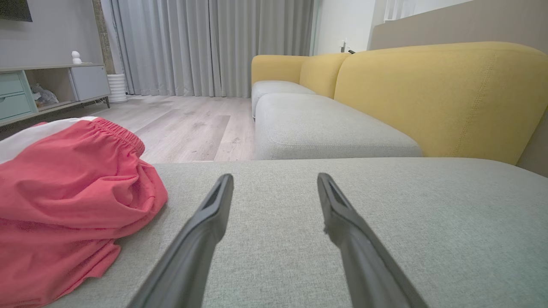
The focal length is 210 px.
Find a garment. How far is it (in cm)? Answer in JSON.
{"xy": [64, 192], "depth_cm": 17.6}
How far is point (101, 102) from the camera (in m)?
2.626
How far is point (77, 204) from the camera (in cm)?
17.0
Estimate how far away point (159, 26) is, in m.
3.034
